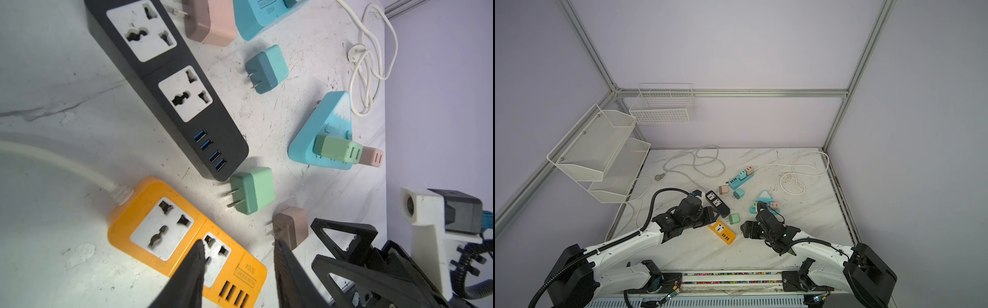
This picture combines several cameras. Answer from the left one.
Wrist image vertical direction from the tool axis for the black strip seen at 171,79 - Up
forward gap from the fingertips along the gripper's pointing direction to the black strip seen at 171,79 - 87 millimetres
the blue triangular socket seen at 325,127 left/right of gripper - Right
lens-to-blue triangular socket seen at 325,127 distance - 254 millimetres
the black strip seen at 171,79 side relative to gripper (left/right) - Left
